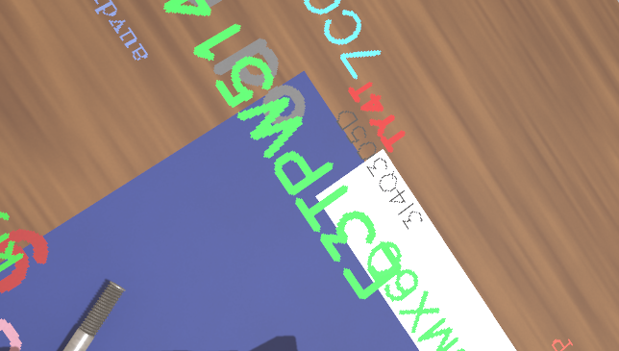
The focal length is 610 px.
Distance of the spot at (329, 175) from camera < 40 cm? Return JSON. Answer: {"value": true}
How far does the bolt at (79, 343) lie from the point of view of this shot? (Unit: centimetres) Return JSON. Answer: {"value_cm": 19.0}
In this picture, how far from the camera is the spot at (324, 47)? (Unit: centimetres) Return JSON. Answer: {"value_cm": 23.2}
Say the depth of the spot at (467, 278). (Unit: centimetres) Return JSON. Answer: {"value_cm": 23.5}
